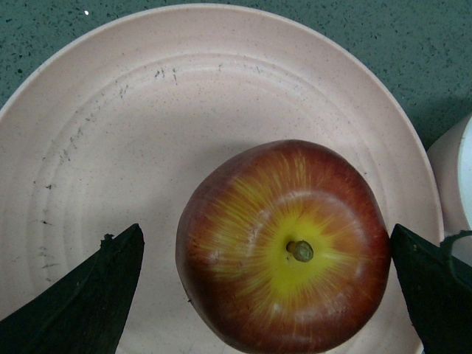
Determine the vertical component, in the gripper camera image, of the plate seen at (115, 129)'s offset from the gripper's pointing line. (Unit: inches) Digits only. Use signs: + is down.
-0.5
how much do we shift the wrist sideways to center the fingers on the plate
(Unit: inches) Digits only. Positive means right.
-2.9
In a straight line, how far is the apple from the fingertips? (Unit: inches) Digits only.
0.5
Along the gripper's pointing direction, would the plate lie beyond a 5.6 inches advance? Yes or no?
no
